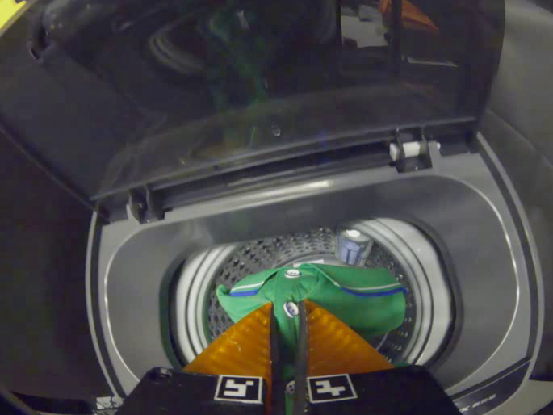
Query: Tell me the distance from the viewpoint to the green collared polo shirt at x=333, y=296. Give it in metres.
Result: 0.143
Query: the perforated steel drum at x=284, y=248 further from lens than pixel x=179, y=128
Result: Yes
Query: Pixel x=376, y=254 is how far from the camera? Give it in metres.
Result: 0.226
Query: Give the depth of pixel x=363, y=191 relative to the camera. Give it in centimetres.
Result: 18.0
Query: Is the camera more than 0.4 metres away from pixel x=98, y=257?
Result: No
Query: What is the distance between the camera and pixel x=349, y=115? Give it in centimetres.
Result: 16.7
